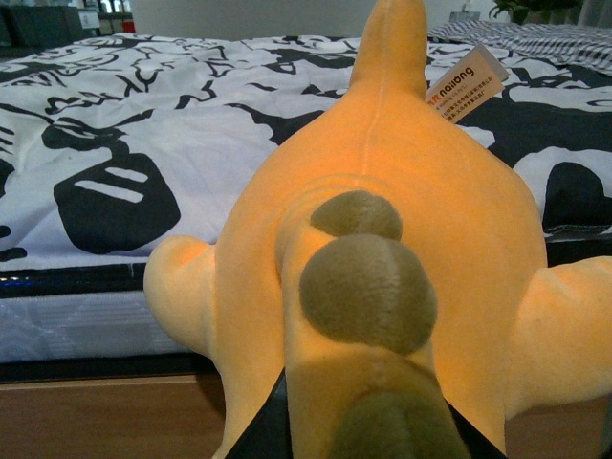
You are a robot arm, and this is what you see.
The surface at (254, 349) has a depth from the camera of 107 mm.
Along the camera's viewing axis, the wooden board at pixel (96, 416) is 257 mm out.
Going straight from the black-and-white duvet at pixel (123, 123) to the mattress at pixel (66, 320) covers 233 mm.
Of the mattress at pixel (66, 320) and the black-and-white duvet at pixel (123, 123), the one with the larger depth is the black-and-white duvet.
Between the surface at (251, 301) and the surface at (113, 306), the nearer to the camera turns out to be the surface at (251, 301).
